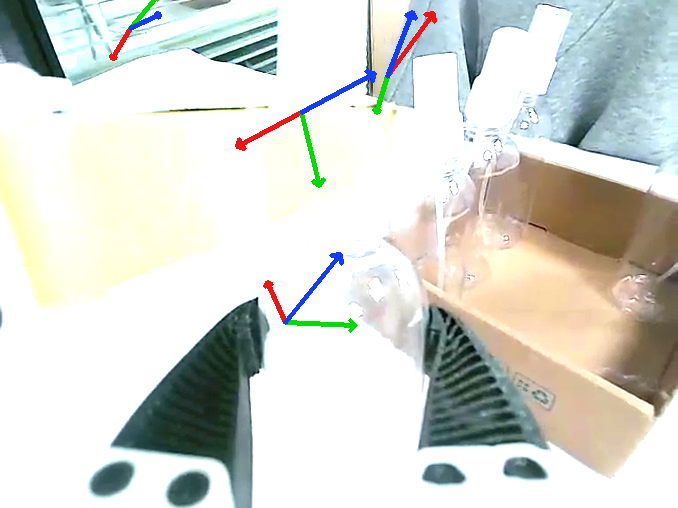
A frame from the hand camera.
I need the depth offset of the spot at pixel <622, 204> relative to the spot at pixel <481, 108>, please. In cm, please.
4.0

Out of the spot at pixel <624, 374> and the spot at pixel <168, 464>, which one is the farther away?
spot at pixel <624, 374>

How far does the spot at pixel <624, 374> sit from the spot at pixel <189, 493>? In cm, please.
26.4

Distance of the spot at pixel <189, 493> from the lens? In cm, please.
7.1

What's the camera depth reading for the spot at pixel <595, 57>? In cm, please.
36.9

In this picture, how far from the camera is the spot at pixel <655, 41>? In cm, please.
33.6

